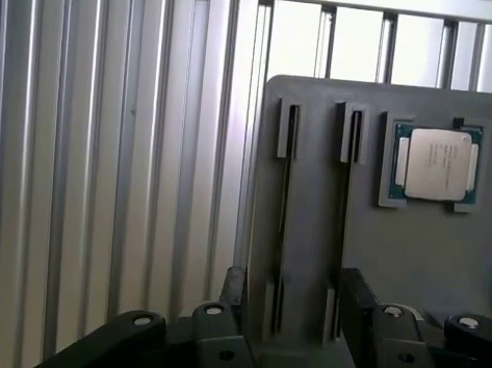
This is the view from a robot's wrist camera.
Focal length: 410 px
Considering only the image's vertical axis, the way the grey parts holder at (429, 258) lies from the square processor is down.
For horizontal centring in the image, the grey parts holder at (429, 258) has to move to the left.
